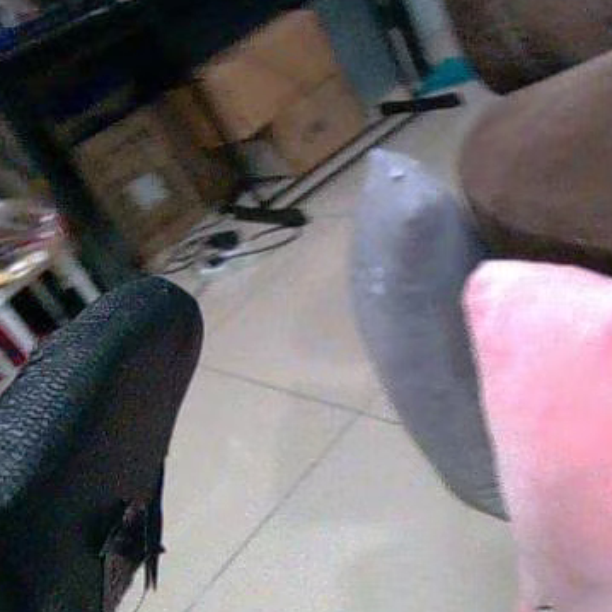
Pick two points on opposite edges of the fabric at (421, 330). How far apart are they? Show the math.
True span ~ 35.7 cm
Edge pixels: (409, 158), (432, 464)
Span in pixels = sqrt((432 - 409)**2 + (464 - 158)**2) = 307 px
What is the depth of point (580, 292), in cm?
50.0
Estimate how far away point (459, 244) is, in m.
0.670
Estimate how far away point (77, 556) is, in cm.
6.7
